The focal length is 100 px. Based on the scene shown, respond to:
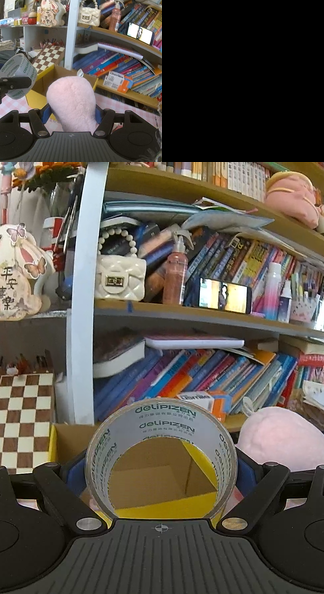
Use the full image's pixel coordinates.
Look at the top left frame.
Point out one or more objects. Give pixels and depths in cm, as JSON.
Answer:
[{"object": "bookshelf", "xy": [120, 67], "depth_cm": 51.3}, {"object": "pink plush toy", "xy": [73, 103], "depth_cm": 10.8}, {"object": "pink checked mat", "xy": [120, 104], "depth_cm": 49.1}, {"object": "box", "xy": [35, 97], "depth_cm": 32.1}]

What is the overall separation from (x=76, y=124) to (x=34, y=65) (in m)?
0.50

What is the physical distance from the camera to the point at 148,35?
0.34 m

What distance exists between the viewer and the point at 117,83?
1.640ft

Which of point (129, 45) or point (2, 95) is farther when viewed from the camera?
point (129, 45)

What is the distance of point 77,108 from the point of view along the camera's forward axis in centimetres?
10.6

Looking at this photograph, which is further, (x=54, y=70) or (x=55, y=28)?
(x=55, y=28)

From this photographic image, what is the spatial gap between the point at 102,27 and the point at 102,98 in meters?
0.37

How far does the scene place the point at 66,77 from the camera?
0.431ft

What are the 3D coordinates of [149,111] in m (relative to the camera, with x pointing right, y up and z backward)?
(0.484, -0.203, -0.533)

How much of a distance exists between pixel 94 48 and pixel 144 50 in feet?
1.24

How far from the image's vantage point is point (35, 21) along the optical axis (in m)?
0.50

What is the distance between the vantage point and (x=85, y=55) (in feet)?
1.82

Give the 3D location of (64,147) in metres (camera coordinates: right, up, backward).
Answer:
(-0.008, -0.037, -0.044)

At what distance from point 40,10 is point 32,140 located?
0.59 m

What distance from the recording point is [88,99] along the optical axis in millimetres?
116

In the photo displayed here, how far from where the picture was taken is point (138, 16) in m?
0.34
